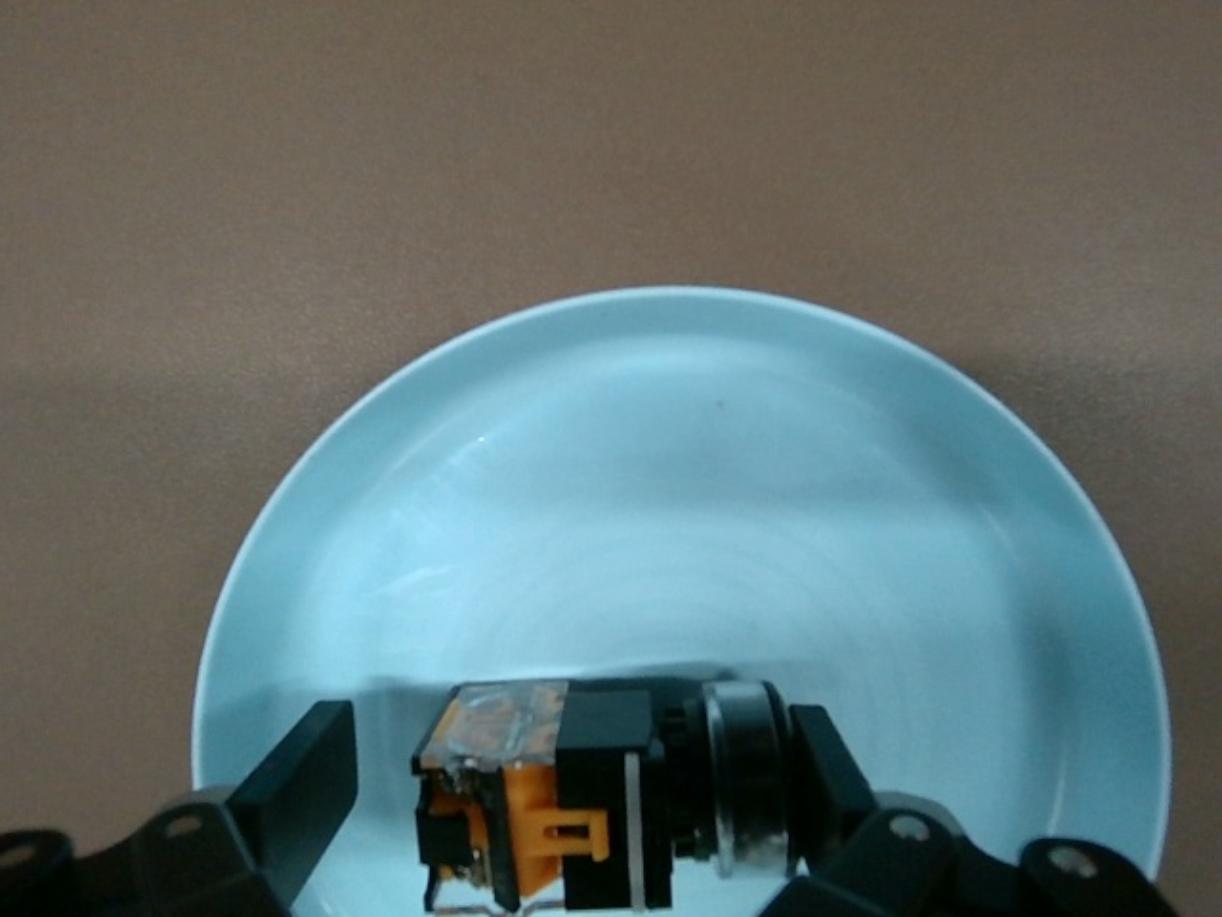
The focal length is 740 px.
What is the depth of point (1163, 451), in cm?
15.2
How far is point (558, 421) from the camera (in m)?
0.15
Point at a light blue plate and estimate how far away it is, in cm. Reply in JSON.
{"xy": [676, 478], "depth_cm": 14.8}
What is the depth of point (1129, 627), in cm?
13.5
